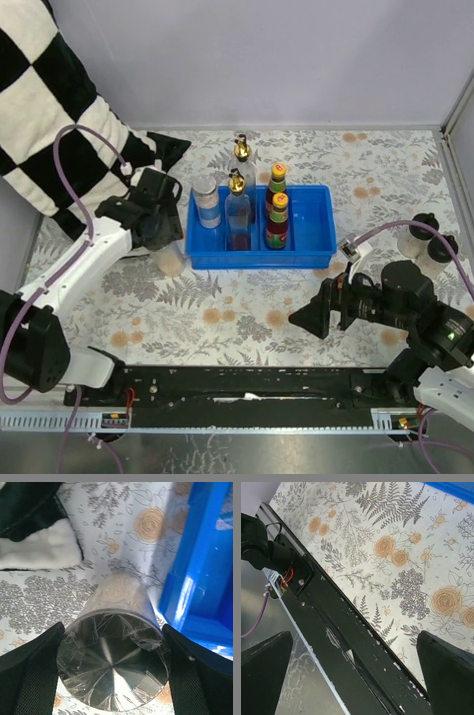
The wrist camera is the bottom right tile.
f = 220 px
How much more must the gripper move forward for its fingers to be level with the black rail at (350,635), in cm? Answer: 13.2 centimeters
